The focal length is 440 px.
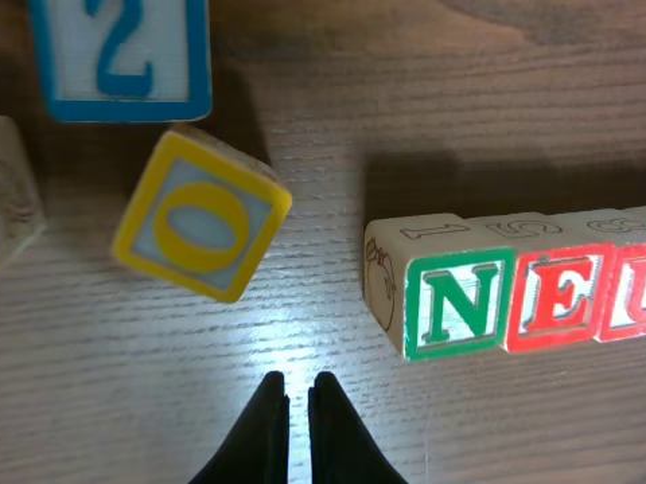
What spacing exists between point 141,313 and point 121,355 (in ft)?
0.050

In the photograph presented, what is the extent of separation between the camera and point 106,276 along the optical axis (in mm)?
118

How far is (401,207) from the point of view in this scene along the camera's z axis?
0.442 ft

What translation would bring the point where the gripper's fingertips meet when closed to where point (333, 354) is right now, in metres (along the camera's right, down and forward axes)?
(0.010, 0.004, 0.051)

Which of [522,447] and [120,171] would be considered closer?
[120,171]

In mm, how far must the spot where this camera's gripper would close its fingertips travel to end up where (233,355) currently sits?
47

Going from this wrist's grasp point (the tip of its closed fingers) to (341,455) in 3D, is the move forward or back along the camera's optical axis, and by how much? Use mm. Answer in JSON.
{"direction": "back", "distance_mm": 32}

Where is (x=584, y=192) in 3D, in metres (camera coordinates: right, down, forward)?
(0.087, -0.016, 0.150)

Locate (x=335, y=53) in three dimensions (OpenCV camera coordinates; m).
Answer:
(0.003, -0.050, 0.115)

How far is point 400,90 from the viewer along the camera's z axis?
12.3 cm

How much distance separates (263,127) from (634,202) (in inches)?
5.16

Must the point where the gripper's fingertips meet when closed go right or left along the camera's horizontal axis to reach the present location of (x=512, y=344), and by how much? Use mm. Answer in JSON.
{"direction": "right", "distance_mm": 59}

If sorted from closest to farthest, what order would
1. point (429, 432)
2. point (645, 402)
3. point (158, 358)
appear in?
point (158, 358)
point (429, 432)
point (645, 402)

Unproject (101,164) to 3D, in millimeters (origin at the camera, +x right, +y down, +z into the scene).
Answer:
(-57, -20, 109)

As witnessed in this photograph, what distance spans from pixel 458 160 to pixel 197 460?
0.131 metres

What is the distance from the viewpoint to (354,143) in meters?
0.124

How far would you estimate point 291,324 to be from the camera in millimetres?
138

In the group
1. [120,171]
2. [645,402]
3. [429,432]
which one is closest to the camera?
[120,171]

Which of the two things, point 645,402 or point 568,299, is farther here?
point 645,402

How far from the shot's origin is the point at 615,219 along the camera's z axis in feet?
0.459

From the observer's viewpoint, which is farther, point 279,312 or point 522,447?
point 522,447

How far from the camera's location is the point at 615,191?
0.502 feet

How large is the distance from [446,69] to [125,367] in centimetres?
12.8

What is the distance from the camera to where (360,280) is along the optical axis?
0.458ft

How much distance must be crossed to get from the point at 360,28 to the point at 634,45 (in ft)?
0.285

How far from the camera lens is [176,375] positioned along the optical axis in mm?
134

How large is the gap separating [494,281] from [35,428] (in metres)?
0.141
